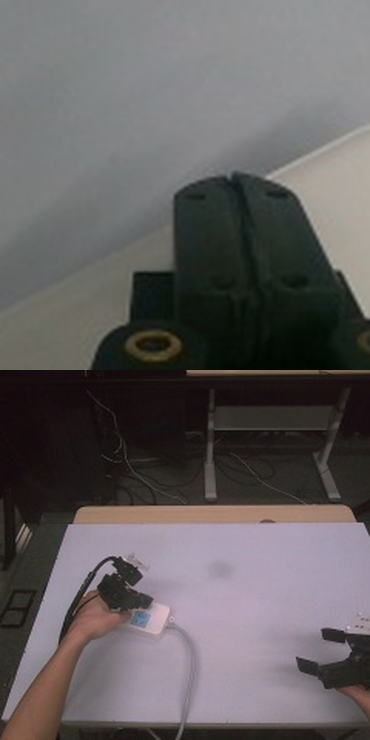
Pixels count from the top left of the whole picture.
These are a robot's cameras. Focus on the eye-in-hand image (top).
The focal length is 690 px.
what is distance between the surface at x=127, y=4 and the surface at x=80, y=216 Approximately 5.0 cm.
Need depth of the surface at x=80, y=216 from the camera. Roughly 14.4 cm.
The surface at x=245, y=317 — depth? That's 7.8 cm.
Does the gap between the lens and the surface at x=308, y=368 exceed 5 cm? yes
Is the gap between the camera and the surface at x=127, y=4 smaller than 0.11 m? no
